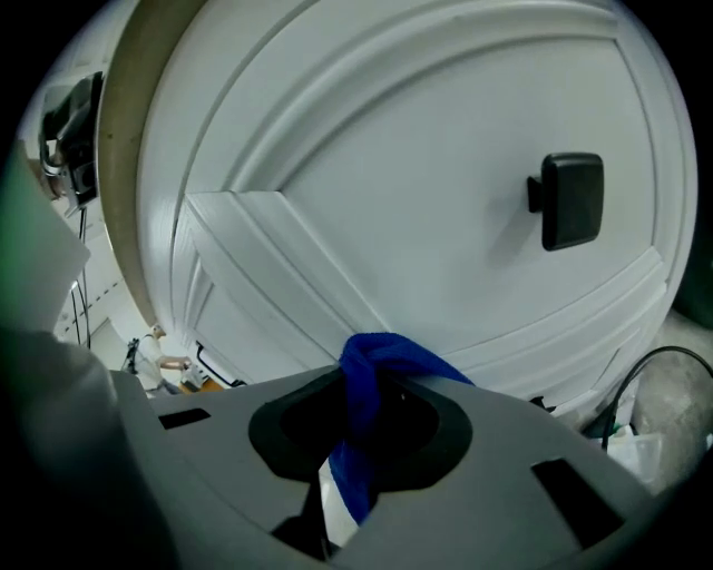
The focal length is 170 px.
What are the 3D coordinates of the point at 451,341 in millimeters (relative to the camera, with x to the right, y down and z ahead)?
(51, 33, 85)

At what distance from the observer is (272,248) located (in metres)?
0.072

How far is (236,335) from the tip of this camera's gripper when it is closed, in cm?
11.8

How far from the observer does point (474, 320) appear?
2.95 inches

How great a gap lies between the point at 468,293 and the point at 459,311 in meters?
0.011

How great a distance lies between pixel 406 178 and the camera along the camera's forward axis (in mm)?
50

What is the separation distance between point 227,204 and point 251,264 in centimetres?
3.2

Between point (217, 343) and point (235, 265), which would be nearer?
point (235, 265)

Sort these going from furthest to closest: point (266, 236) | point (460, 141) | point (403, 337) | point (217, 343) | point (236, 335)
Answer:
point (217, 343)
point (236, 335)
point (403, 337)
point (266, 236)
point (460, 141)

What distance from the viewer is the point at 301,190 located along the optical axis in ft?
0.193

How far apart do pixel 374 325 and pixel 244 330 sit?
0.113m

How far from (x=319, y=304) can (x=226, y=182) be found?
73mm

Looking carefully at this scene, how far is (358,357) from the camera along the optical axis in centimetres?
9.5

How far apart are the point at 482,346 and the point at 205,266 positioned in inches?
7.38

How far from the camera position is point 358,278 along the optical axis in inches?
2.94

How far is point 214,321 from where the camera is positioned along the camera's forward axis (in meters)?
0.141

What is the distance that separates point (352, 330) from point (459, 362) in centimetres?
7.2

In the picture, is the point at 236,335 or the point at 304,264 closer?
the point at 304,264

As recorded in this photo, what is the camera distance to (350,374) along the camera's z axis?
0.293 feet

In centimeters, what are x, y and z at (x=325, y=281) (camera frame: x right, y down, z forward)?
(-1.6, -0.1, 7.8)

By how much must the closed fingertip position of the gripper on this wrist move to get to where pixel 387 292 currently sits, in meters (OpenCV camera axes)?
(0.019, -0.049, -0.031)

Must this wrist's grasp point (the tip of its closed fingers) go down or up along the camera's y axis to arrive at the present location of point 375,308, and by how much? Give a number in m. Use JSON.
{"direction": "up", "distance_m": 0.040}

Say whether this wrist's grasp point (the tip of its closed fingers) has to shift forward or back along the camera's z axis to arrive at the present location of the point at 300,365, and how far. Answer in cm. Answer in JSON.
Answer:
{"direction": "forward", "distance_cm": 2.3}

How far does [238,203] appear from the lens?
0.062 meters

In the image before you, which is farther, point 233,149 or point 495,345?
point 495,345

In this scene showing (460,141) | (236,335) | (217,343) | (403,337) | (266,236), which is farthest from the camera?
(217,343)

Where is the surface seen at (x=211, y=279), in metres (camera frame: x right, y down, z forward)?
(-0.113, -0.002, 0.102)
